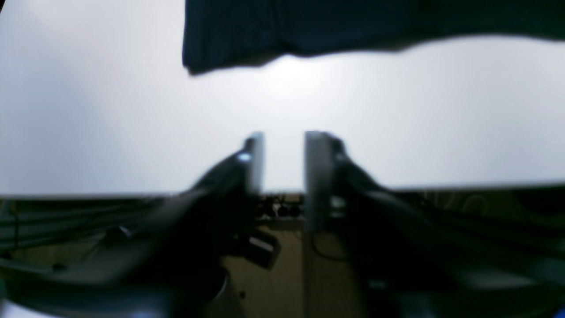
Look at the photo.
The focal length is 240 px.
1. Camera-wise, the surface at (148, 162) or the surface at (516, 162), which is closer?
The surface at (516, 162)
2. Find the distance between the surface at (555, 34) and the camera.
13.5 centimetres
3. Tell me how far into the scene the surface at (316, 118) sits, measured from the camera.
15.6 centimetres
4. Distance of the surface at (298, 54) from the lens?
16.4 centimetres
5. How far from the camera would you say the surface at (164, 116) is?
17.9 centimetres
